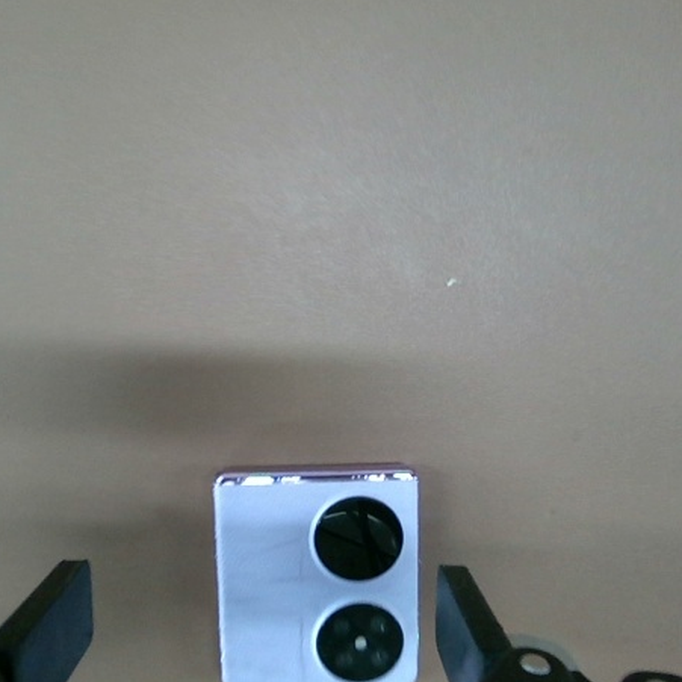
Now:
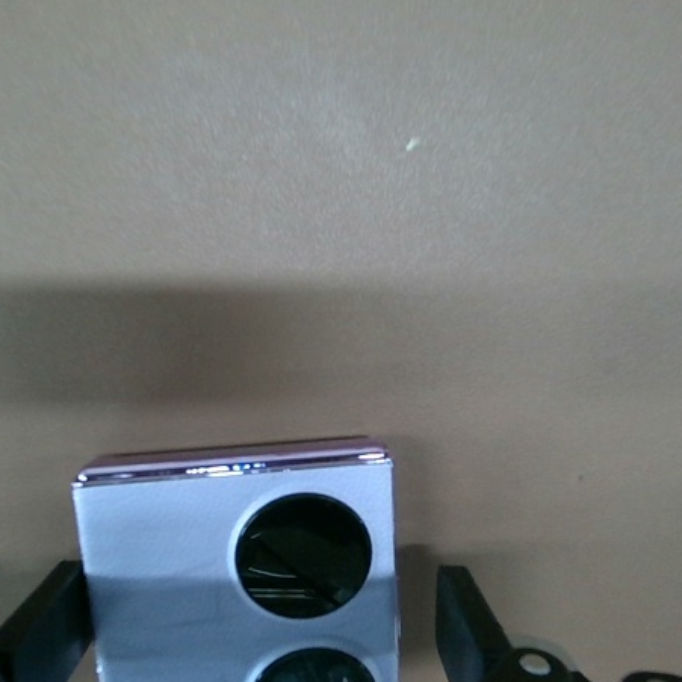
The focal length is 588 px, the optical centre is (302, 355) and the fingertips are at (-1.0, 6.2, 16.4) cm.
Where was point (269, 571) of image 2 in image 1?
[335, 547]
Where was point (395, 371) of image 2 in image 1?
[427, 425]
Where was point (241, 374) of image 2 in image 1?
[321, 417]
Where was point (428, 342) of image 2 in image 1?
[451, 408]
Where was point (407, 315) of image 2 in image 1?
[439, 389]
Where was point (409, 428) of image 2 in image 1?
[433, 463]
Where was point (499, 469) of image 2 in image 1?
[494, 497]
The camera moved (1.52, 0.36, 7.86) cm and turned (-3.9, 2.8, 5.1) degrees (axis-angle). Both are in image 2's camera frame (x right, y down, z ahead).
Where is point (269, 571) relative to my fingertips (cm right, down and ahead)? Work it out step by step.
Same point in image 1: (335, 547)
Lens distortion: small
With the camera's turn undone = (335, 547) rotated by (3.9, -2.8, -5.1) degrees = (321, 501)
Disparity in y = 501 - 571 = -70 px
Pixels from centre = 501 - 355 = 146 px
Depth = (focal length · move down - pixels from centre · move ahead) / disparity = (588 · 0.36 - 146 · 7.86) / (-70) = (211.68 - 1147.56) / (-70) = -935.88 / (-70) = 13.4 cm
Right of the camera = (x - centre x) · depth / focal length = (269 - 302) · 13.4 / 588 = -0.8 cm
Down from the camera = (y - centre y) · depth / focal length = (571 - 355) · 13.4 / 588 = 4.9 cm
Offset = (right, down, depth) - fingertips = (-0.8, 4.9, 13.4) - (-1.0, 6.2, 16.4) = (0.2, -1.3, -3.0) cm
Between the fingers? maybe
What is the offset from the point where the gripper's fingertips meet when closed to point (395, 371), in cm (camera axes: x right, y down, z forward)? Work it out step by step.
Same point in image 1: (427, 425)
Lens distortion: small
With the camera's turn undone = (427, 425) rotated by (3.9, -2.8, -5.1) degrees = (401, 374)
Disparity in x = 401 - 395 = 6 px, too small to triangulate
Depth by eye ≈ 14.8 cm
Right of the camera = (x - centre x) · depth / focal length = (395 - 302) · 14.8 / 588 = 2.3 cm
Down from the camera = (y - centre y) · depth / focal length = (371 - 355) · 14.8 / 588 = 0.4 cm
Offset = (right, down, depth) - fingertips = (2.3, 0.4, 14.8) - (-1.0, 6.2, 16.4) = (3.3, -5.8, -1.6) cm
Between the fingers? no
